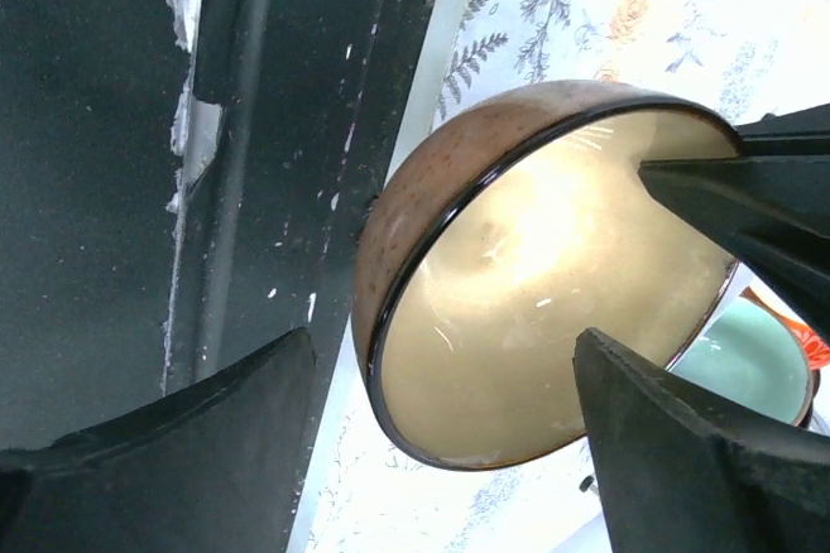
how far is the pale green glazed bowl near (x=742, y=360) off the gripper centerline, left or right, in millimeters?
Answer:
Right: 237 millimetres
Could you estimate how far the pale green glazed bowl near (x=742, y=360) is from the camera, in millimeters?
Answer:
About 432 millimetres
